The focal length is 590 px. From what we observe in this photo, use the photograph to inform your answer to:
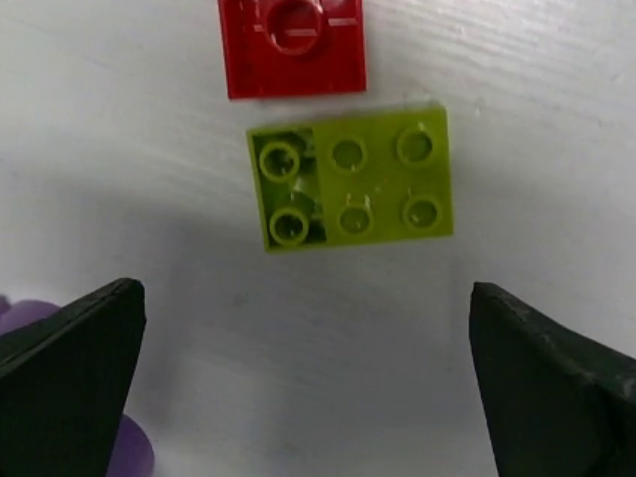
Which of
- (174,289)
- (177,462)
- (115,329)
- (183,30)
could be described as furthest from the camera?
(177,462)

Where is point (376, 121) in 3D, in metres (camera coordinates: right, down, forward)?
(0.014, -0.028, 0.139)

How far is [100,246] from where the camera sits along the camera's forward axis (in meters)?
0.174

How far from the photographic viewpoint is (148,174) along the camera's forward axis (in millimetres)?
166

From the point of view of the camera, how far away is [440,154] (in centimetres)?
14.1

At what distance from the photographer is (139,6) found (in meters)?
0.152

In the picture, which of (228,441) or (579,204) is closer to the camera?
(579,204)

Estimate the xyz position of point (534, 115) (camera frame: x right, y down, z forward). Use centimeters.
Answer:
(5.7, -3.2, 15.3)

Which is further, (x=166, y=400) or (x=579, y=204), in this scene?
(x=166, y=400)

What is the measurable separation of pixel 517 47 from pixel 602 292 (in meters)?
0.073

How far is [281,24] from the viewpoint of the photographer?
13.0cm

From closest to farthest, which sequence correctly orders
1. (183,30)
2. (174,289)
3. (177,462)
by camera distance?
(183,30) → (174,289) → (177,462)

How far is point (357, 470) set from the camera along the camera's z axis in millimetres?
192

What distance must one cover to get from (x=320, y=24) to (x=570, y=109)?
0.070 meters

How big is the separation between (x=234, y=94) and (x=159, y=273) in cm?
6.6

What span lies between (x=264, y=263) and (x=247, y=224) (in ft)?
0.041

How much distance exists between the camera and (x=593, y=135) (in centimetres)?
15.3

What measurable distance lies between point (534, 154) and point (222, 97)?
8.5 centimetres

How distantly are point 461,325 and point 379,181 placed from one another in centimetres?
5.6

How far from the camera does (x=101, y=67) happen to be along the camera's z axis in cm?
15.8

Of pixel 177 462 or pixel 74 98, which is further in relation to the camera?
pixel 177 462

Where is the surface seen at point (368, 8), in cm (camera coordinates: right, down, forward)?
(1.3, -5.8, 14.7)

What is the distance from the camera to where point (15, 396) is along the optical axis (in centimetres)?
9.1
